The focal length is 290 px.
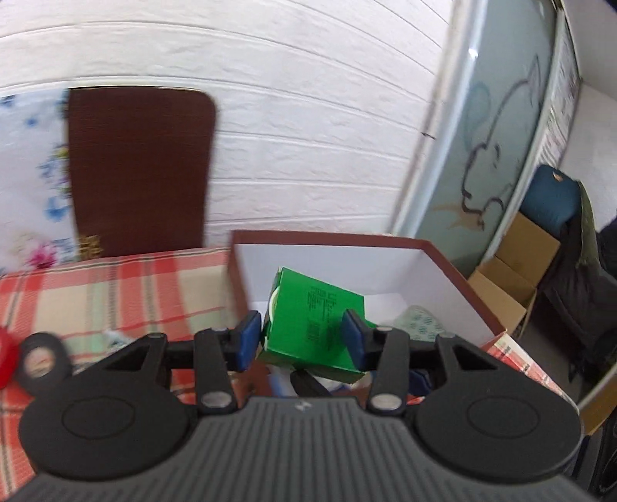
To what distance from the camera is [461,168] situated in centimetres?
74.5

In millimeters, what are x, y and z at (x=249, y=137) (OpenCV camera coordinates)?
(-79, -172, 413)

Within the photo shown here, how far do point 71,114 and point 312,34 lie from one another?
0.36 metres

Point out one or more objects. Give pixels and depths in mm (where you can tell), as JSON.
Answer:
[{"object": "green carton", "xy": [316, 328], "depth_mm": 145}, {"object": "open brown box", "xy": [455, 267]}, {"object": "checked desk", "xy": [116, 294], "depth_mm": 299}, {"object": "black tape roll", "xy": [39, 359]}]

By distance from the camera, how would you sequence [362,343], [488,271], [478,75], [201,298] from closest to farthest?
[362,343] → [201,298] → [478,75] → [488,271]

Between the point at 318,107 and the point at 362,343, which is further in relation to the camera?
the point at 318,107

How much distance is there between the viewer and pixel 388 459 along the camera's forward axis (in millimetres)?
42

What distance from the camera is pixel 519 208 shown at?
1.20m

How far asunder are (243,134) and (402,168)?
1.315ft

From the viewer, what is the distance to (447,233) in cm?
90.3

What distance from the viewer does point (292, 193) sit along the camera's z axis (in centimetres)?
51.5

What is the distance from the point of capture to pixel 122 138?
0.959ft

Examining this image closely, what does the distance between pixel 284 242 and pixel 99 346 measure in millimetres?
235

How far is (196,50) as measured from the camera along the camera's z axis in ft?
0.96

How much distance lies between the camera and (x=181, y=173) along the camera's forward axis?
1.193 feet

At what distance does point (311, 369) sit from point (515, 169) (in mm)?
1393

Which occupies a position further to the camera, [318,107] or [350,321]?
[318,107]

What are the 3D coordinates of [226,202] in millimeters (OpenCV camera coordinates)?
(-121, -77, 455)
